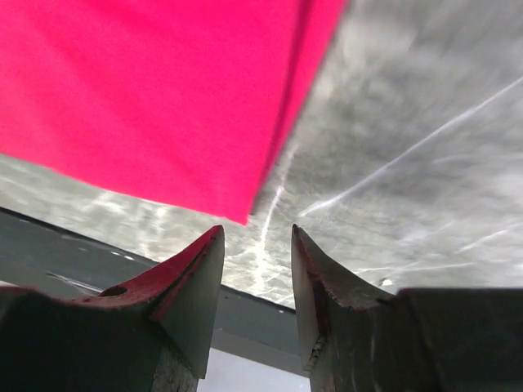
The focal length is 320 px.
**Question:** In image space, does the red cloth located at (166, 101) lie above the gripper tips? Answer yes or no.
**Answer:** Yes.

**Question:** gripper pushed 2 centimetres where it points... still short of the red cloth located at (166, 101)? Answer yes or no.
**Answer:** Yes

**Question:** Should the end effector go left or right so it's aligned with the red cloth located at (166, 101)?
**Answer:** My answer: left.

